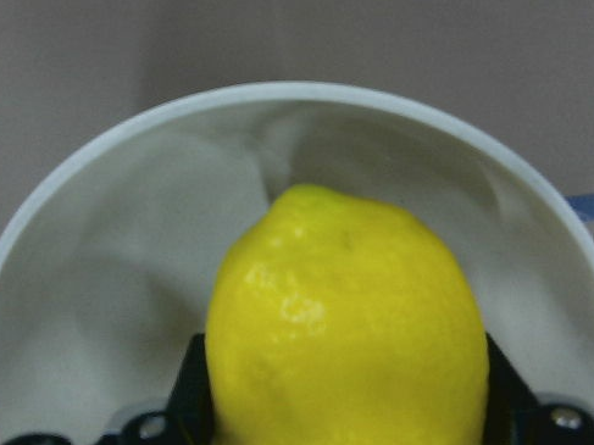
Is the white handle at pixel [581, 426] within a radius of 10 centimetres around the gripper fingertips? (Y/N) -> This photo doesn't show any white handle.
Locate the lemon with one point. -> [348, 324]
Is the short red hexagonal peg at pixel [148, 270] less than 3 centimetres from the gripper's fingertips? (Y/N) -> I can't find the short red hexagonal peg in this picture.
